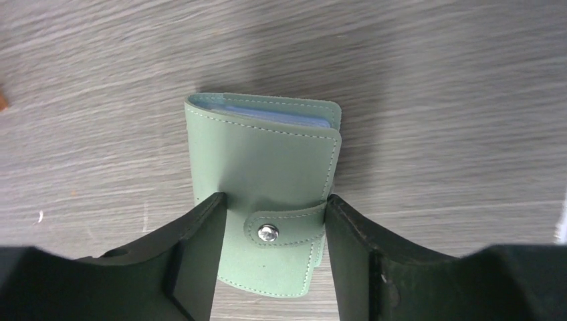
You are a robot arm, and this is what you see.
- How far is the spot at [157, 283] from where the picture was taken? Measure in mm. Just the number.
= 63
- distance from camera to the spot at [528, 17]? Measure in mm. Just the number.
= 106
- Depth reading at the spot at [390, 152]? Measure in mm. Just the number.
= 140
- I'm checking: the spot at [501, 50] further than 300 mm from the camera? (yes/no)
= no
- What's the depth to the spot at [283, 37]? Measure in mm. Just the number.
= 125
